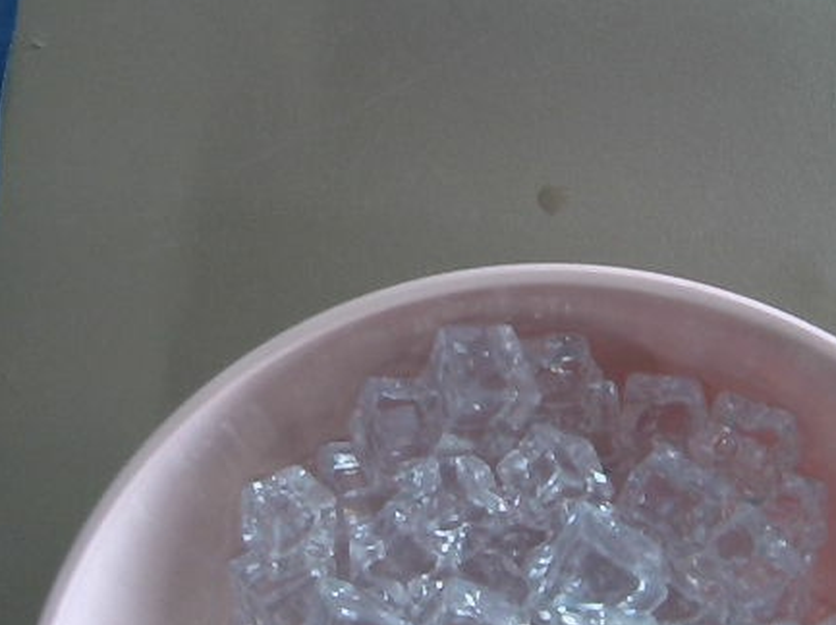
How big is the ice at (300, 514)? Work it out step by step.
Actual size ≈ 2.3 cm
Edges: (242, 514), (334, 514)
Apparent size = 334 - 242 = 92 px
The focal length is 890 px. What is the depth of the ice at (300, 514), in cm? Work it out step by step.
Distance from the camera = focal length * actual size / apparent size = 890 * 2.3 / 92 = 22.2 cm
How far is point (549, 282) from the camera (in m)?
0.164
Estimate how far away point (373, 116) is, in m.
0.266
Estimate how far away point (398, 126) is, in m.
0.265
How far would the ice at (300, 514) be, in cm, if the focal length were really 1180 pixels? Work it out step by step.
Distance from the camera = focal length * actual size / apparent size = 1180 * 2.3 / 92 = 29.5 cm
